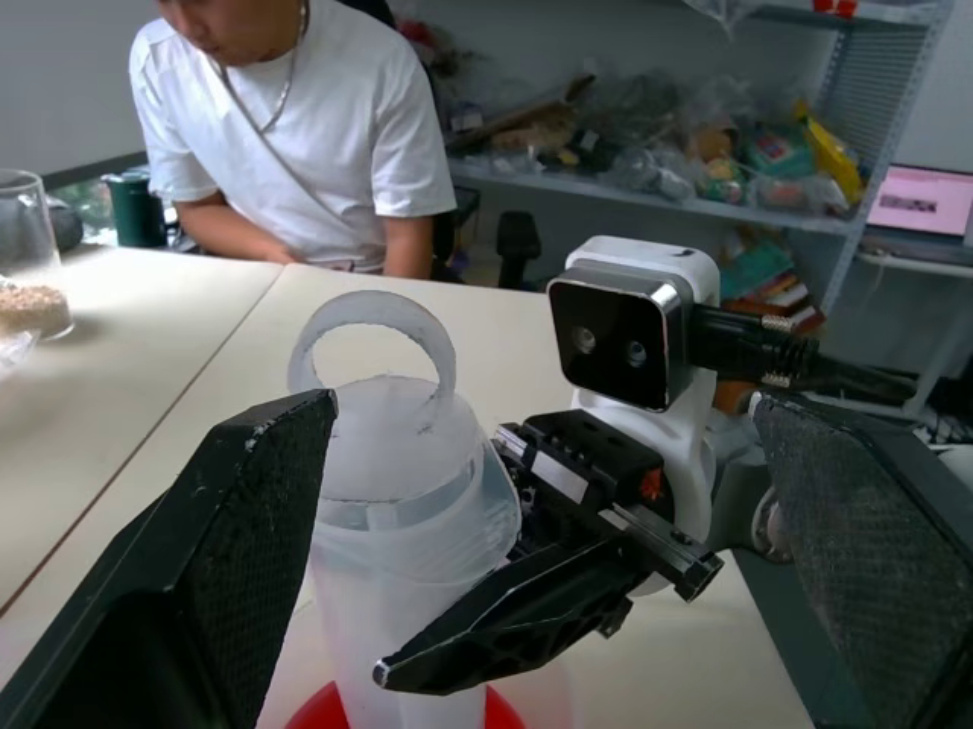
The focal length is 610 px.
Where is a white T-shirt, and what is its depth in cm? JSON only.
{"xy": [288, 138], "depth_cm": 85.7}
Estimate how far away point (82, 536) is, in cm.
32.3
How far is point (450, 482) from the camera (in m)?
0.13
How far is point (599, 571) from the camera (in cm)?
15.7
